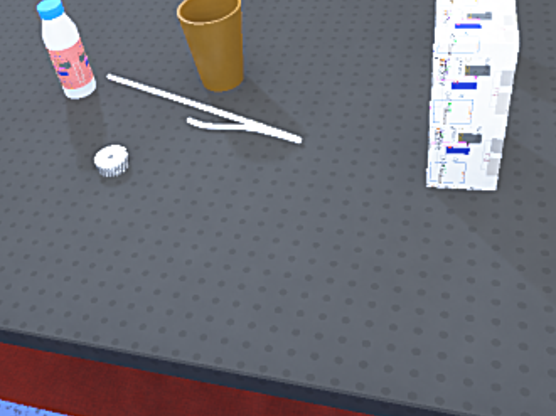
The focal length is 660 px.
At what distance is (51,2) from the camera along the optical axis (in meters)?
0.773

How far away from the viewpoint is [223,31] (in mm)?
751

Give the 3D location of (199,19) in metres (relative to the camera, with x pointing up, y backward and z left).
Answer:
(0.233, -0.804, 0.096)

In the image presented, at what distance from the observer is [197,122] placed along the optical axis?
0.775 m

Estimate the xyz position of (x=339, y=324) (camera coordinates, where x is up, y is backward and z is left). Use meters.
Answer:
(-0.097, -0.576, -0.050)

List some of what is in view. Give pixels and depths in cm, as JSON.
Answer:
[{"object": "cup", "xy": [214, 37], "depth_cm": 75.4}, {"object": "box", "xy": [470, 83], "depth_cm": 57.6}]

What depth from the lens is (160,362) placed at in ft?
1.884

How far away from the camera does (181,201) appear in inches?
27.39

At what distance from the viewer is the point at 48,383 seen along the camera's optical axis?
1269mm

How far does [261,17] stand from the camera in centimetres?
93.0

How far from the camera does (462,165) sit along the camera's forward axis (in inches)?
25.40
